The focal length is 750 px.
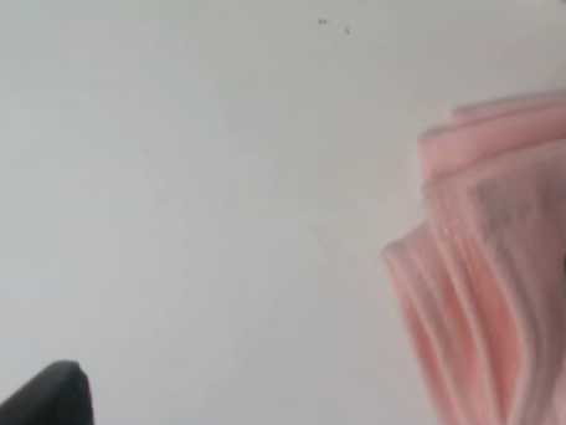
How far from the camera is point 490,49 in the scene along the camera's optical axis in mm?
242

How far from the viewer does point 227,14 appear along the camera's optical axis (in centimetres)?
24.9

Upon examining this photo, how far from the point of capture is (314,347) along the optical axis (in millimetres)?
266

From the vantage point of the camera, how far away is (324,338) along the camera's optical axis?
0.27m

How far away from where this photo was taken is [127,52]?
10.02 inches

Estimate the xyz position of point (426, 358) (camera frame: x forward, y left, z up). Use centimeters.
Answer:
(26.3, -5.0, -5.1)

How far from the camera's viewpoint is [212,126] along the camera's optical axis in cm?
25.6

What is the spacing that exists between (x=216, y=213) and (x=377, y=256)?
5.8 centimetres

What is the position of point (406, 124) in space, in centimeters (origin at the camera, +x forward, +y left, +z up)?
(24.9, -4.1, 2.9)

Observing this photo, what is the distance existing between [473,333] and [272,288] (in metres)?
0.07

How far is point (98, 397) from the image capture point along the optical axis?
0.28 metres

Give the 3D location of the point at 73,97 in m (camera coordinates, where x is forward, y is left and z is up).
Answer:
(0.259, 0.071, 0.039)

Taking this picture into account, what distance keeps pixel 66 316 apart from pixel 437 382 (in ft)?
0.44

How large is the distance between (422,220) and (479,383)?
60 millimetres

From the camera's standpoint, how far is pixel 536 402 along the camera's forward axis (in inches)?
10.03

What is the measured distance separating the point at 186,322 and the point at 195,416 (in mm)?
35

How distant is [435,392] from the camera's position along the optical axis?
26.5cm

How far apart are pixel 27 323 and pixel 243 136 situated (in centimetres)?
10.4
